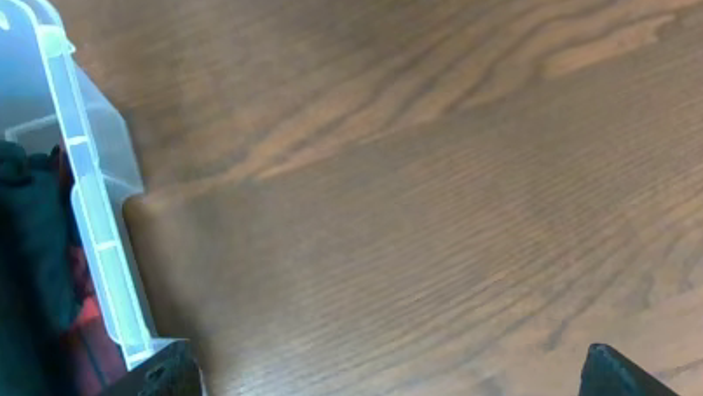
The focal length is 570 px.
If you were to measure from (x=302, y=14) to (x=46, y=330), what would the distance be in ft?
0.864

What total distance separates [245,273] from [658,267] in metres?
0.292

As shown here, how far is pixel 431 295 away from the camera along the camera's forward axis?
389 mm

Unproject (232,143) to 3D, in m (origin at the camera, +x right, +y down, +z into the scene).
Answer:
(-0.082, -0.038, 0.404)

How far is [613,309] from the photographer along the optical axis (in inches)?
15.30

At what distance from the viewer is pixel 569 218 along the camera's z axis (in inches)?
15.66

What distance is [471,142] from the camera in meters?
0.405

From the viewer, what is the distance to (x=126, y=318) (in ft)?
0.825

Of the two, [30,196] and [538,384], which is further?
[538,384]

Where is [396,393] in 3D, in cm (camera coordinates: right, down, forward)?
(3.1, 13.0, 38.0)

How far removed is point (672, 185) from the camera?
40.2 centimetres

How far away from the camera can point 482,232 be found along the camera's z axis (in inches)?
15.58

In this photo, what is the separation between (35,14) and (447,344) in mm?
305

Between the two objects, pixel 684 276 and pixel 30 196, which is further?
pixel 684 276

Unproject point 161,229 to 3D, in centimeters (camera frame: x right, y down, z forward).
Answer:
(-12.8, 2.1, 39.5)

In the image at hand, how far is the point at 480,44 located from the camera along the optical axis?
41.6 centimetres

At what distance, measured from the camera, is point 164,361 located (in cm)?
8.6

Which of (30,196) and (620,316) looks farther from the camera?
(620,316)

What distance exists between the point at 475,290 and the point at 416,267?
4.4 cm

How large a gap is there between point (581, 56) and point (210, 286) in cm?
31.8

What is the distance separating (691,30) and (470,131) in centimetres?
19.9
